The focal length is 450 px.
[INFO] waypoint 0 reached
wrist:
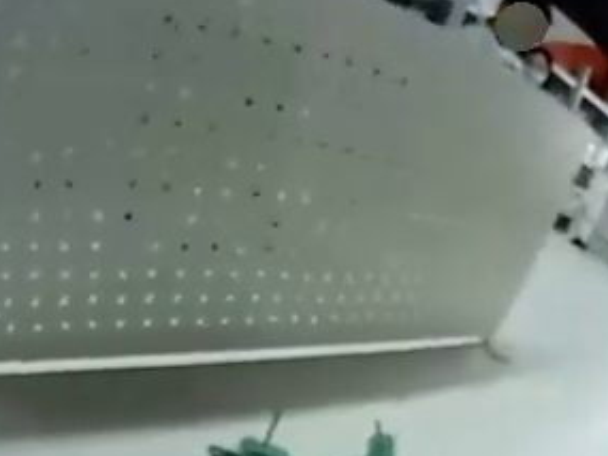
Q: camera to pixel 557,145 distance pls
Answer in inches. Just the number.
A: 20.5
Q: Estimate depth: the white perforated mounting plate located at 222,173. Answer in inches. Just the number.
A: 14.4
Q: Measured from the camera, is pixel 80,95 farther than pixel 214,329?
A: No
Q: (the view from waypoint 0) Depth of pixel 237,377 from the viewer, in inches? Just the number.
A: 16.9
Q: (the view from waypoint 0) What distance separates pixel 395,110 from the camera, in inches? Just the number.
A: 16.0
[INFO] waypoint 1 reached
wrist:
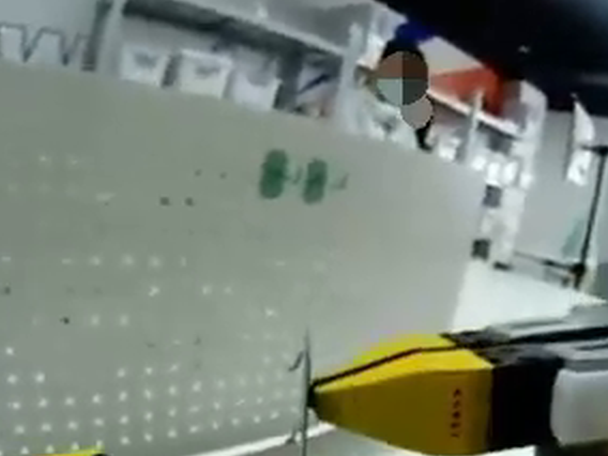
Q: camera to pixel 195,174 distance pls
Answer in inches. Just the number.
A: 14.8
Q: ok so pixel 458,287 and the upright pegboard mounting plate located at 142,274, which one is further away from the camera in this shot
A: pixel 458,287
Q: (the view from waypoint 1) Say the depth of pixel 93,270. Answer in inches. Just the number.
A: 13.3
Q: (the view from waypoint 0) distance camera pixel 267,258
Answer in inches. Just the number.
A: 16.5
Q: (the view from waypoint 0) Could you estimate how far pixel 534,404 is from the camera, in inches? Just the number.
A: 20.7
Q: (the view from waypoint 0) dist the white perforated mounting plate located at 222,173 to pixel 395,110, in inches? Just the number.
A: 6.5
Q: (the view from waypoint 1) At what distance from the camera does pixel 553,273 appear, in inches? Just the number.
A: 85.0
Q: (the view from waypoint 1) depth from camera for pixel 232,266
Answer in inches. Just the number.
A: 16.4
